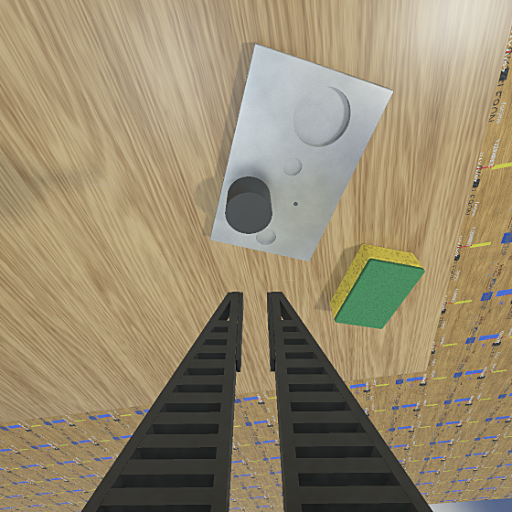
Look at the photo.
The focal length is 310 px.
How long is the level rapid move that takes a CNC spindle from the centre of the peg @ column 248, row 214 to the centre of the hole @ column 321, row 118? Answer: 3.9 inches
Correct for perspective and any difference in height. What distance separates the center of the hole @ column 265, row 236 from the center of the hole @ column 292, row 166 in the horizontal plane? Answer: 3.3 inches
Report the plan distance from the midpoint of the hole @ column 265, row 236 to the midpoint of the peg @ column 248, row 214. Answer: 2.1 inches
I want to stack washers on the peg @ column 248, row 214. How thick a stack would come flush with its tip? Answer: 1.4 inches
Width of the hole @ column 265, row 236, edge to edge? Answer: 0.9 inches
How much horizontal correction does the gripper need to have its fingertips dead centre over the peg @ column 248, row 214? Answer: 1.8 inches
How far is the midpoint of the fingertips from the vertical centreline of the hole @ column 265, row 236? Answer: 3.8 inches
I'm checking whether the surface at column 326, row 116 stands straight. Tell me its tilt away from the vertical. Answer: 90°
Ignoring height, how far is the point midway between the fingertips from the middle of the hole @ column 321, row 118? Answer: 2.6 inches
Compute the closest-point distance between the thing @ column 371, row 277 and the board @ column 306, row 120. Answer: 2.2 inches
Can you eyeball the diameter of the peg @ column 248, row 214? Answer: 1.7 inches
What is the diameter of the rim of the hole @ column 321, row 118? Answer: 2.0 inches
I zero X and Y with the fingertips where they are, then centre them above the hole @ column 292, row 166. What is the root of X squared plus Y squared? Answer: 1.6 inches
